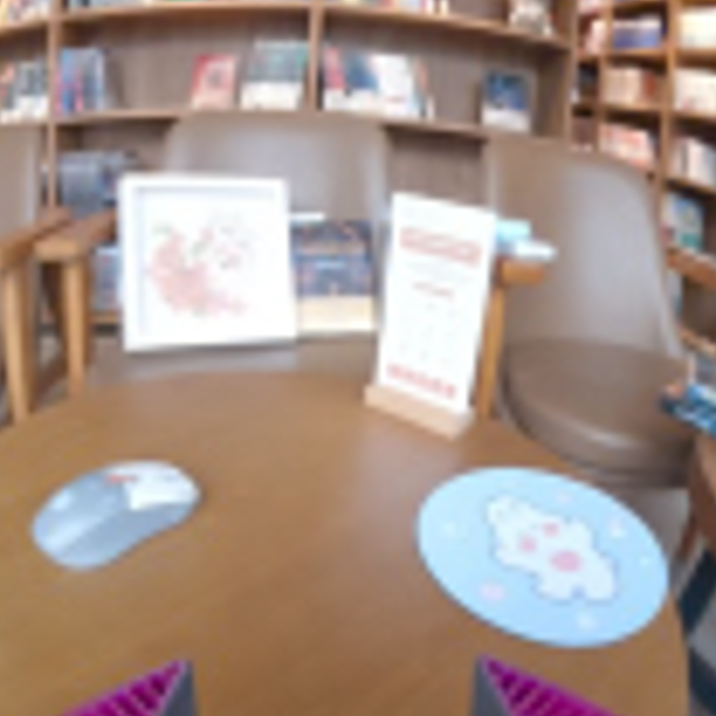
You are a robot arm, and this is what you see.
What's the z-distance of the round table at pixel <292, 705> from the camera?
Options: 44.2 cm | 69.2 cm | 28.3 cm
Answer:
28.3 cm
Give me the difference in range between the spot at pixel <636, 402> and the mouse at pixel <120, 512>, the first being farther.
Options: 14.0 cm | 28.4 cm | 57.4 cm | 6.9 cm
Answer:
57.4 cm
The blue mat at pixel <547, 547> — depth?
Options: 42.5 cm | 21.7 cm | 11.0 cm
Answer:
42.5 cm
hey which is further back, the spot at pixel <216, 581> or the spot at pixel <333, 471>
Options: the spot at pixel <216, 581> | the spot at pixel <333, 471>
Answer:
the spot at pixel <333, 471>
Estimate the distance from the camera to the spot at pixel <547, 388>.
Options: 179.7 cm | 50.5 cm | 95.3 cm | 26.8 cm
Answer:
95.3 cm
How far away does the spot at pixel <650, 388> sit from the point where this was shot?
Options: 186.1 cm | 54.8 cm | 101.0 cm
Answer:
101.0 cm
So how far away from us is the spot at pixel <636, 106> in this picture?
Options: 303.2 cm | 469.3 cm
Answer:
303.2 cm
How far off is the spot at pixel <533, 416> from whoever took this picture?
Options: 165.9 cm | 49.0 cm | 90.2 cm
Answer:
90.2 cm
